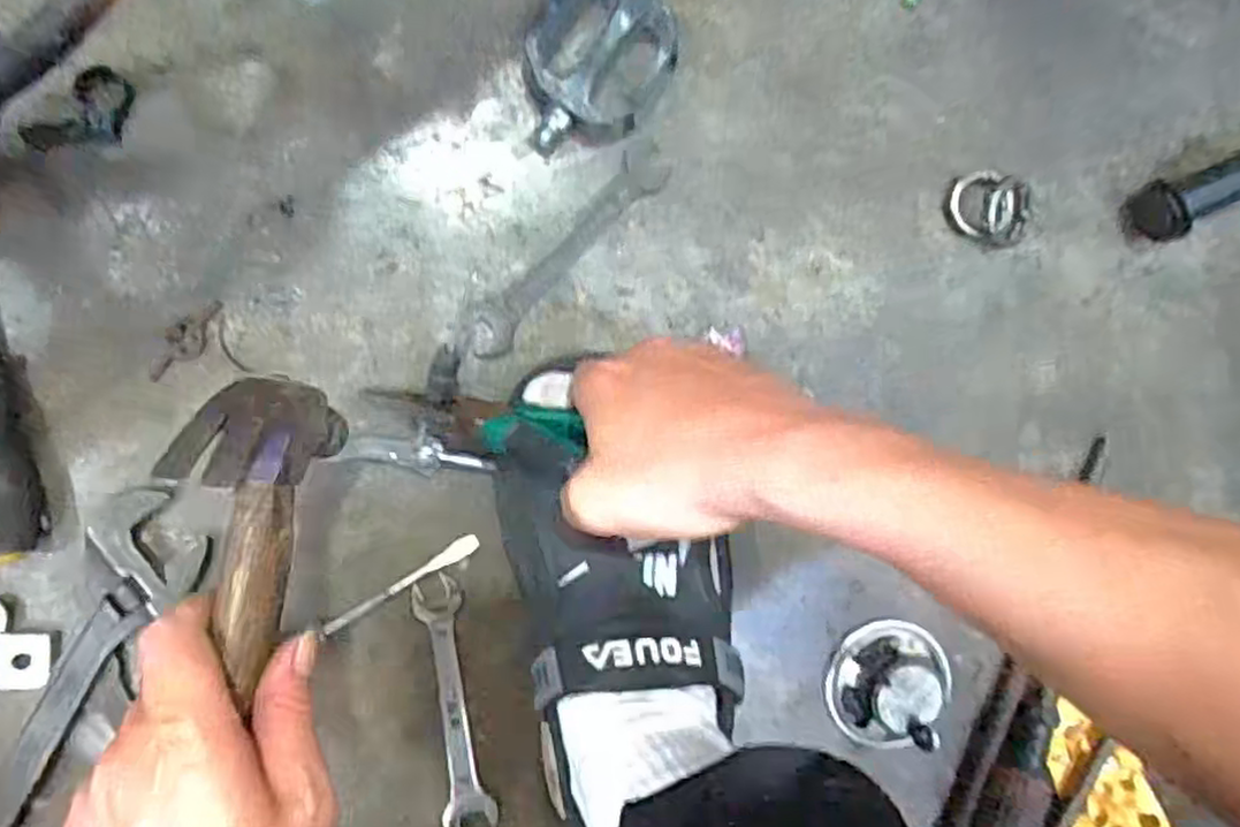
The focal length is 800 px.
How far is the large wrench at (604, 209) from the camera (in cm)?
43.0
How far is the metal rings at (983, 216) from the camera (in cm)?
44.4
